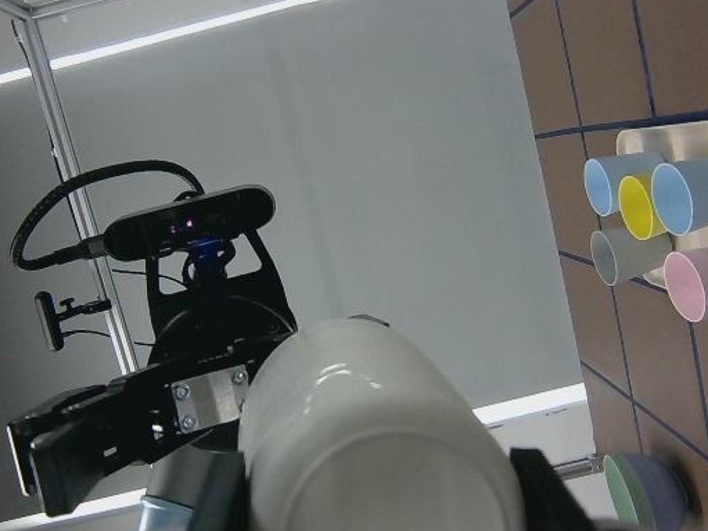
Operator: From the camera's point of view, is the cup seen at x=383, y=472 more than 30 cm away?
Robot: no
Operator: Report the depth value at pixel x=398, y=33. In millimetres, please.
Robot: approximately 1948 mm
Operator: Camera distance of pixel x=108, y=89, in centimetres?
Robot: approximately 197.5 cm
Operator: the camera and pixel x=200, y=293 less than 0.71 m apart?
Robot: yes
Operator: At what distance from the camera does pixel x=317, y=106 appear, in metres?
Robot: approximately 1.984 m
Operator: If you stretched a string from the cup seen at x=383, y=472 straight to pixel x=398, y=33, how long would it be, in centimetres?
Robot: approximately 197.4 cm
